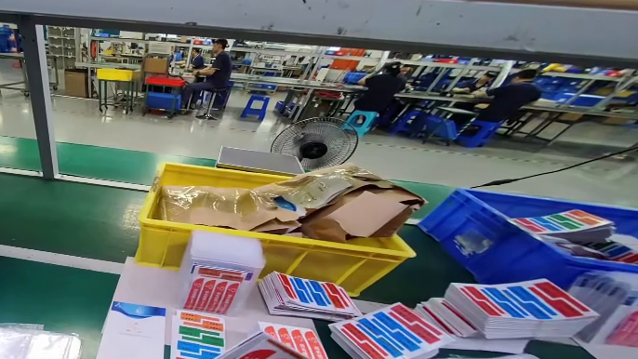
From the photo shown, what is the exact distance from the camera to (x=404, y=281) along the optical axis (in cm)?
121.9

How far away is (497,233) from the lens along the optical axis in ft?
3.33

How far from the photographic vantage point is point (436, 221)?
1.17 meters

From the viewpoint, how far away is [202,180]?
768 millimetres

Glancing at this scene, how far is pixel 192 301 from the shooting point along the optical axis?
1.485ft

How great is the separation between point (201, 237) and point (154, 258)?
146 mm

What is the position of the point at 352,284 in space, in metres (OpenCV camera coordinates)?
(0.073, 0.280, 0.702)

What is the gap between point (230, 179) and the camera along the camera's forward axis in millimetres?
796

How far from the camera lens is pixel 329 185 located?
0.73 meters

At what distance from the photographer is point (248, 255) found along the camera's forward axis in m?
0.48

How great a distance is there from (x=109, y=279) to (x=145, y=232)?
0.529 feet

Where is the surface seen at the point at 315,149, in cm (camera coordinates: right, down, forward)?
(-1.4, -17.4, 155.3)

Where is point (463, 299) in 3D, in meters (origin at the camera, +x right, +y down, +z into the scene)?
(0.230, 0.286, 0.706)

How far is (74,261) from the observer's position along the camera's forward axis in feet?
1.45

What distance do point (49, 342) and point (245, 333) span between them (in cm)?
31.8
